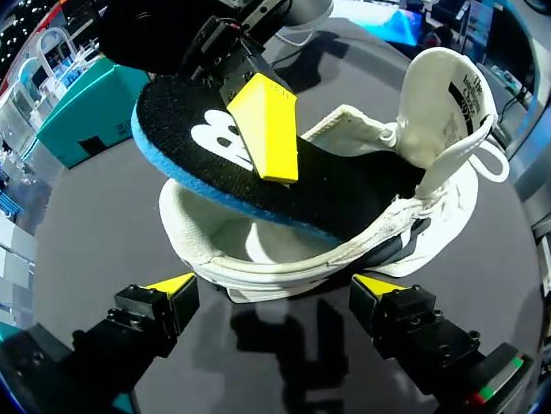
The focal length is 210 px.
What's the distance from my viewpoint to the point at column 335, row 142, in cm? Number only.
12.7

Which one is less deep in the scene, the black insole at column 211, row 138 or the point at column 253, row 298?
black insole at column 211, row 138

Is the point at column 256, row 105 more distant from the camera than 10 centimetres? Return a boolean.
False

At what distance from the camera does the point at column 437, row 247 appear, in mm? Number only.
141

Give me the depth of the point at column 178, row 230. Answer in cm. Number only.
9.1

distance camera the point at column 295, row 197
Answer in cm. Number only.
8.3

